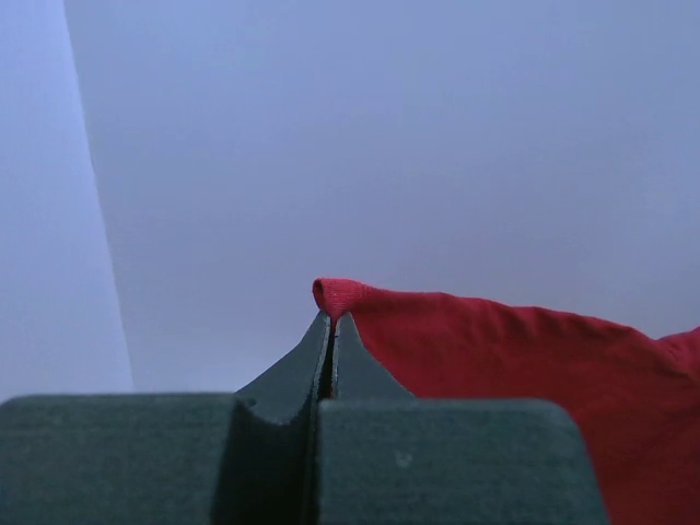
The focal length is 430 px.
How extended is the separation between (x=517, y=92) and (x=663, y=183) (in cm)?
28.7

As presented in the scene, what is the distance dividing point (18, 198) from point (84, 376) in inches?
10.13

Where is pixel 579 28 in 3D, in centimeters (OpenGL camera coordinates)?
(28.6, 30.2, -53.6)

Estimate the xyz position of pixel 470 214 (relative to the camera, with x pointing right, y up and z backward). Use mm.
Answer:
(176, 79, -638)

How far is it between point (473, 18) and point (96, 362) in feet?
2.179

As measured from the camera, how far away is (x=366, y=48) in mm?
523

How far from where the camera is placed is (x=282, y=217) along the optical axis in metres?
0.612

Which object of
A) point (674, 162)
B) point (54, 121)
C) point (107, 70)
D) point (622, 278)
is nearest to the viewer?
point (54, 121)

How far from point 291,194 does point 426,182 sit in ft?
0.625

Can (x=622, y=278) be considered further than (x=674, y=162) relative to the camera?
Yes

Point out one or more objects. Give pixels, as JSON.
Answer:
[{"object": "cloth", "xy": [492, 350]}]

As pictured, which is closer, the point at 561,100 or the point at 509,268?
the point at 561,100

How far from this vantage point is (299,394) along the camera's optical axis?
7.9 cm

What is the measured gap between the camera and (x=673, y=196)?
65.9cm

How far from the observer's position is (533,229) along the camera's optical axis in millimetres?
660

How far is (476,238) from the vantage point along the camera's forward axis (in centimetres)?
65.7

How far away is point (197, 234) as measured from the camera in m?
0.611

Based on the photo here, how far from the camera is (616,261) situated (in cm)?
70.3
